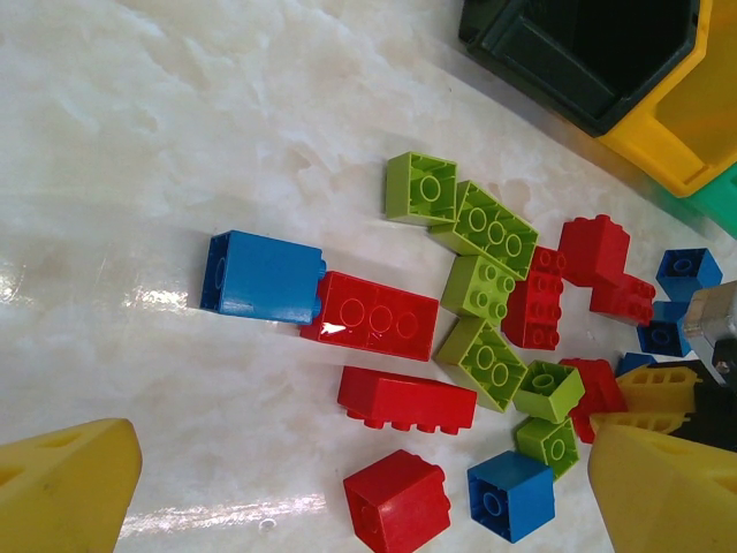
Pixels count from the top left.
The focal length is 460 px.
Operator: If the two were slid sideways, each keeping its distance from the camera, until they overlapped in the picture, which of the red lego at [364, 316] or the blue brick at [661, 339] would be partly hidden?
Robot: the blue brick
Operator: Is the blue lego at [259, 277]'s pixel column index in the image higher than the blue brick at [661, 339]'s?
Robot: no
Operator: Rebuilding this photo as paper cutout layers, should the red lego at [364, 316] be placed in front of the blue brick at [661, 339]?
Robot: yes
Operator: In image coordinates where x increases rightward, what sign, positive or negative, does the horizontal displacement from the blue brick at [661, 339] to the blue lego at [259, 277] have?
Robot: negative
